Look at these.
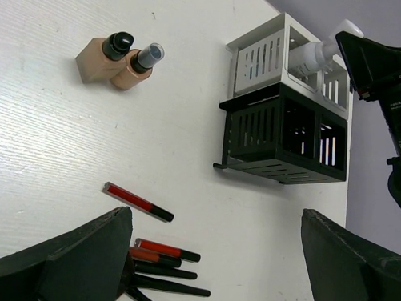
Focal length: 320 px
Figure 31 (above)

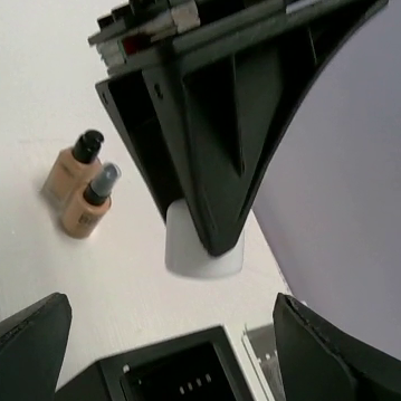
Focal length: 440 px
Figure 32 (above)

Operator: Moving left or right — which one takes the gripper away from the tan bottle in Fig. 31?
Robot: Right
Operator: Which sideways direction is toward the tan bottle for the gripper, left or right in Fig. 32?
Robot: Left
